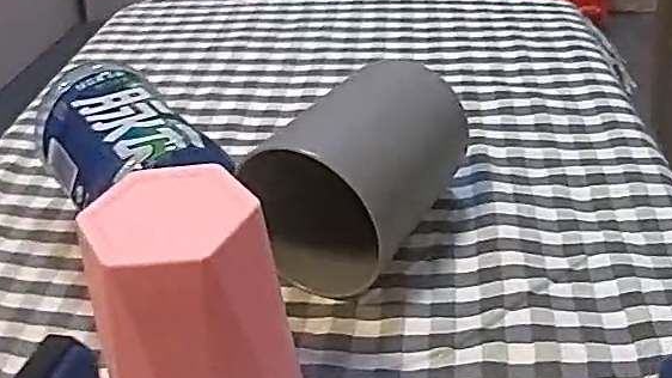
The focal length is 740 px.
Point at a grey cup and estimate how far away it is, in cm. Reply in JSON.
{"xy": [365, 170], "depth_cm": 27.7}
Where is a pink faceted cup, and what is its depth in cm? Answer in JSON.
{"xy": [197, 331], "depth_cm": 18.7}
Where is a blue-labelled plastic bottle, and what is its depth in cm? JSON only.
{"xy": [126, 134], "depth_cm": 29.5}
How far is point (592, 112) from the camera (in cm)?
43.6
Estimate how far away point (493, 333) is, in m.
0.28
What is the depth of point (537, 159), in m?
0.39
